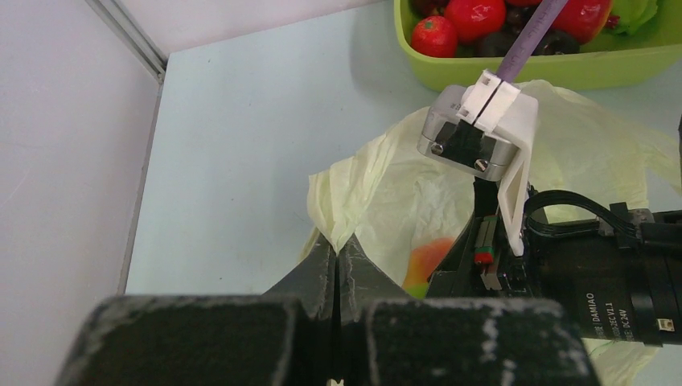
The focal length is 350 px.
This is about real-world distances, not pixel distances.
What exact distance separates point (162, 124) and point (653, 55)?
2.165 ft

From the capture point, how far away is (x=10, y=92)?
395 mm

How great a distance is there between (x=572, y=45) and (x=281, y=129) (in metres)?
0.394

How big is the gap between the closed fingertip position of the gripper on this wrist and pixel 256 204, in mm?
333

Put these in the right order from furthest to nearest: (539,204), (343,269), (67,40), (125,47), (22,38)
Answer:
(125,47)
(67,40)
(22,38)
(539,204)
(343,269)

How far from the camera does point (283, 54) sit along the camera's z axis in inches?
22.98

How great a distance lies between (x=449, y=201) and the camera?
377 millimetres

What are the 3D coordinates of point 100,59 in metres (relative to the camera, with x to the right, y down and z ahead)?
(-0.380, -0.209, 0.534)

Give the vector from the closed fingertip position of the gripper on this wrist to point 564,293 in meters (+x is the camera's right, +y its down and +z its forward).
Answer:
(0.102, 0.026, 0.006)

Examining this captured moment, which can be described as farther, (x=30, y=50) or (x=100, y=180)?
(x=100, y=180)

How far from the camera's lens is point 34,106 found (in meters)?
0.421

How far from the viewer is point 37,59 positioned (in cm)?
43.4

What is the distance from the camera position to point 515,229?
0.496 feet

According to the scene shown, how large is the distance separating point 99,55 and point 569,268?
66.6 centimetres

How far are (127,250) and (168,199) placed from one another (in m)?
0.092

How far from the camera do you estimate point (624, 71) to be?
1.309 ft

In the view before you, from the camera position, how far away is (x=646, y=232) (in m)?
0.145

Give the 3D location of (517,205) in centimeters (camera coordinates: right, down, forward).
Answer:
(7.6, 0.5, 15.1)

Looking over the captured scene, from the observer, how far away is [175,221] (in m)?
0.475

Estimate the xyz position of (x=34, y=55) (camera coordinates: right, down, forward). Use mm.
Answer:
(-389, -175, 432)

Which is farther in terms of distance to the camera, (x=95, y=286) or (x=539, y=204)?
(x=95, y=286)

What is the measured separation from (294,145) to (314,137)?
31 millimetres

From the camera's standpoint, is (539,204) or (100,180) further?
(100,180)

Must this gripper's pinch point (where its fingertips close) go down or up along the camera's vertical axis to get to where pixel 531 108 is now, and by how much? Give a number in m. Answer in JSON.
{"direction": "up", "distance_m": 0.056}

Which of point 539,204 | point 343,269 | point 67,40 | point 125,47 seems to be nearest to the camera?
point 343,269

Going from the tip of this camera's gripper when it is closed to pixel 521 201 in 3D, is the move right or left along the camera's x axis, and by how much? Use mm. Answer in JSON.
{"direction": "right", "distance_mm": 79}

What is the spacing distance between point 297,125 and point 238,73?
6.62 inches
